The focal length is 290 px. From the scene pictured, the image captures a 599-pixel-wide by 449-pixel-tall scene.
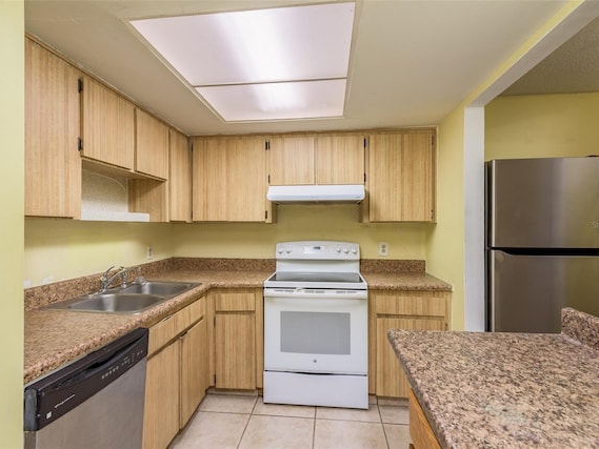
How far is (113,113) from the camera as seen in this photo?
5.38 feet

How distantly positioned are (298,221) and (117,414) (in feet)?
6.41

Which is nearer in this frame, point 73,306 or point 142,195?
point 73,306

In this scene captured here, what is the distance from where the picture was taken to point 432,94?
1828 mm

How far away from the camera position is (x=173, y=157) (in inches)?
91.0

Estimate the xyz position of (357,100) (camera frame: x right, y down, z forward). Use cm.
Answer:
(37, -80, 189)

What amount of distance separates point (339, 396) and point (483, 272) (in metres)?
1.30

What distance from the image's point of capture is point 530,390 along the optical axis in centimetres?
71

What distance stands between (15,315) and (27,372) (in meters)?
0.24

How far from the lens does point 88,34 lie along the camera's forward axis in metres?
1.21

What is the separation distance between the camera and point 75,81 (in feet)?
4.56

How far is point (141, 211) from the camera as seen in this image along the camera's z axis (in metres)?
2.24

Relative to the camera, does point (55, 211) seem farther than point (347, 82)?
No

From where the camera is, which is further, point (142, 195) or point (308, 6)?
point (142, 195)

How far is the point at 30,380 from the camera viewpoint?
0.83 m

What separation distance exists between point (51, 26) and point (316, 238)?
2178 mm

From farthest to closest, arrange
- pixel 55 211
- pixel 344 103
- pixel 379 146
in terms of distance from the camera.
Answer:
pixel 379 146
pixel 344 103
pixel 55 211

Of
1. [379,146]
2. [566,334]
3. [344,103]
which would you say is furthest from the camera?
[379,146]

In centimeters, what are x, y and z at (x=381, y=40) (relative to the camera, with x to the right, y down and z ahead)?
(36, -81, 128)

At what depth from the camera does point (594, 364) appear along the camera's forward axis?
0.85 m

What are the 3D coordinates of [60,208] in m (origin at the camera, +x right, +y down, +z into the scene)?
(-1.09, -0.07, 1.30)

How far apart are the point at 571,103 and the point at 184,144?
9.81 feet

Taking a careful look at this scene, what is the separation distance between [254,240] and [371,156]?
1318 millimetres
